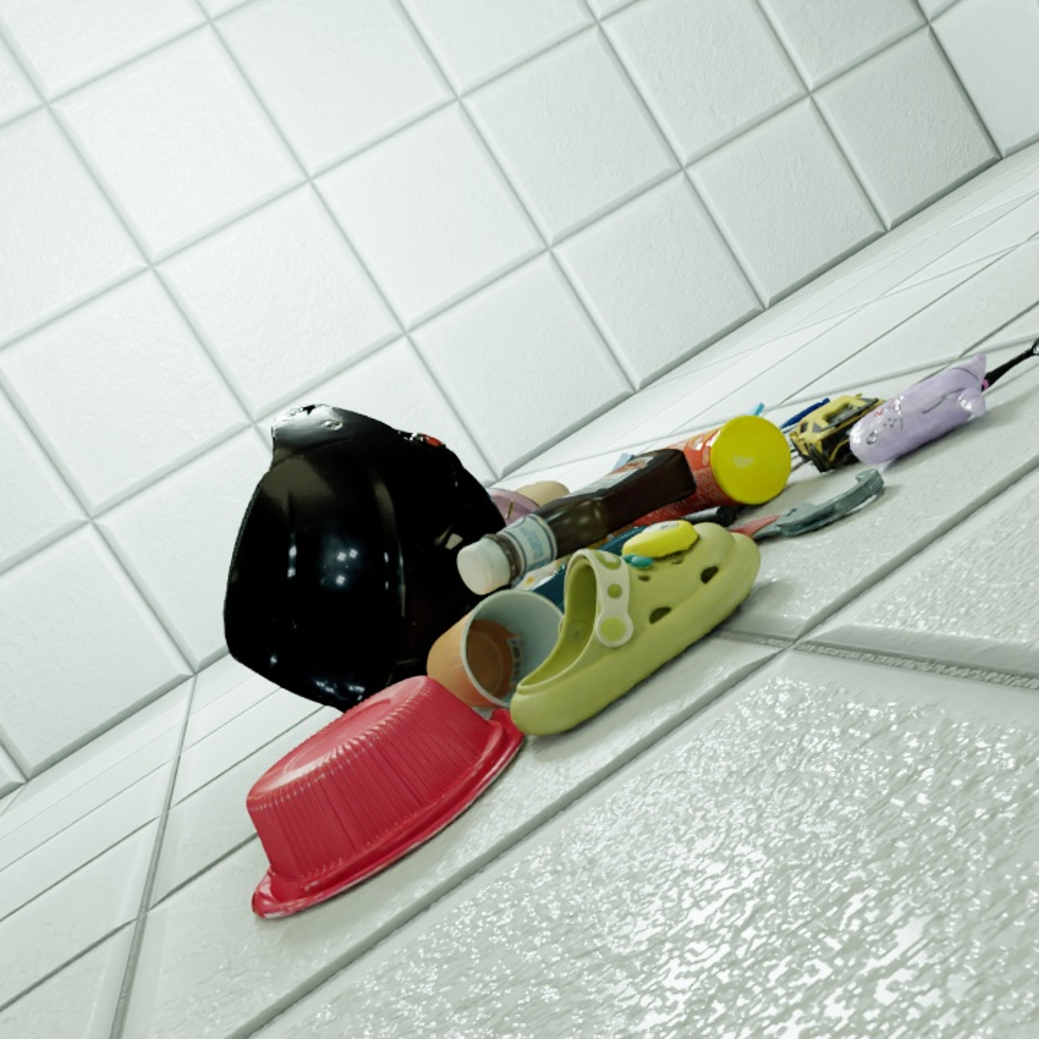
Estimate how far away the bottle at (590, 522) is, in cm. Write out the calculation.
Opposite edges: (461, 579), (689, 465)
Actual size ≈ 18.7 cm
Size in the image = √((689 - 461)² + (579 - 465)²) = 255 px
Focal length ≈ 1320 px
Depth = focal length × actual size / size in the image = 1320 × 18.7 / 255 = 96.8 cm
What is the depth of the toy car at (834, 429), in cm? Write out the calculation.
Opposite edges: (791, 448), (881, 400)
Actual size ≈ 8.2 cm
Size in the image = √((881 - 791)² + (448 - 400)²) = 102 px
Depth = focal length × actual size / size in the image = 1320 × 8.2 / 102 = 106.1 cm
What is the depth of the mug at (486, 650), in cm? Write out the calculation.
Opposite edges: (535, 592), (456, 696)
Actual size ≈ 9.0 cm
Size in the image = √((535 - 456)² + (696 - 592)²) = 131 px
Depth = focal length × actual size / size in the image = 1320 × 9.0 / 131 = 90.7 cm
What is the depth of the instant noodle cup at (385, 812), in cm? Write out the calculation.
Opposite edges: (252, 910), (516, 726)
Actual size ≈ 19.7 cm
Size in the image = √((516 - 252)² + (910 - 726)²) = 322 px
Depth = focal length × actual size / size in the image = 1320 × 19.7 / 322 = 80.8 cm
